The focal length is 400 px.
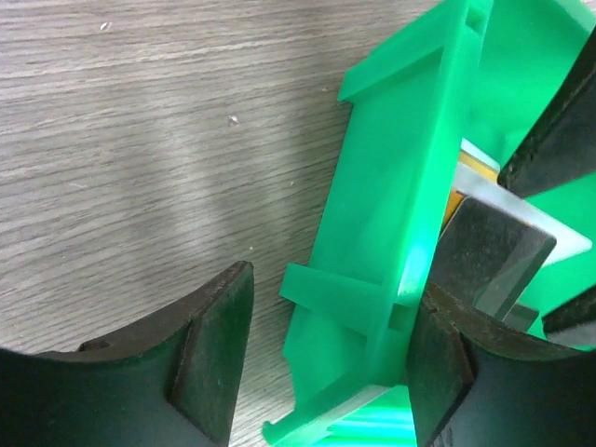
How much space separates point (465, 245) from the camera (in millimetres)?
147

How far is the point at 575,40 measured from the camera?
153 mm

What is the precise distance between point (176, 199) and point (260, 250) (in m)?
0.039

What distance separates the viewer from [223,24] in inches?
6.45

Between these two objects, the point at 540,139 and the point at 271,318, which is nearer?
the point at 540,139

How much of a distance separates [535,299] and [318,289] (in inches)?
4.50

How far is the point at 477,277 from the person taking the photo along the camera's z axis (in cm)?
14.5

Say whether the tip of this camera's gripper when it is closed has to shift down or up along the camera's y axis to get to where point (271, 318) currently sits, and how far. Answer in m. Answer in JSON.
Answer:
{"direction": "down", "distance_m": 0.021}

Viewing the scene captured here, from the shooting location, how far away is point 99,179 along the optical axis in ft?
0.482

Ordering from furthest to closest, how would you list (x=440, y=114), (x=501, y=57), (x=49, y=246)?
(x=501, y=57), (x=49, y=246), (x=440, y=114)

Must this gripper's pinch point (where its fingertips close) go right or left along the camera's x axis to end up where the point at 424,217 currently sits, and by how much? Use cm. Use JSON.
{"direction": "right", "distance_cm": 2.4}

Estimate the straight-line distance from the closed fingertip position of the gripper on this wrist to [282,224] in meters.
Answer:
0.035

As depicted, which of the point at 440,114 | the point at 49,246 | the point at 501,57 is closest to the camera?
the point at 440,114

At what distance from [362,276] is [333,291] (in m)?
0.010

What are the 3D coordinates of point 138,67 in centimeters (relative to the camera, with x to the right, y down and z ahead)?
(-5.8, -5.7, 15.2)

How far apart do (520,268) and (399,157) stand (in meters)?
0.067

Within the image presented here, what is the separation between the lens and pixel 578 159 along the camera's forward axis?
0.126 metres

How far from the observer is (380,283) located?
115 mm

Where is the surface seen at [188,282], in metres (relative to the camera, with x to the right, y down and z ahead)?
(-0.042, 0.023, 0.159)

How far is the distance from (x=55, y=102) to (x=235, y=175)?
6.5cm

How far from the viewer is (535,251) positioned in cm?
14.7

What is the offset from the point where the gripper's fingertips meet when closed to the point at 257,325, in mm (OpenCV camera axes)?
(-26, 24, 21)

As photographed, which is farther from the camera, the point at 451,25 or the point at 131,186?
the point at 131,186

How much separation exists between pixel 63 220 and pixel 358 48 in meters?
0.143

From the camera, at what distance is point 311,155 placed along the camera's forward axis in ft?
0.587

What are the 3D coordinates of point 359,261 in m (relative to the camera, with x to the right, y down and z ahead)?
(0.021, 0.013, 0.133)

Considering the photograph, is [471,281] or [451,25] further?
[471,281]
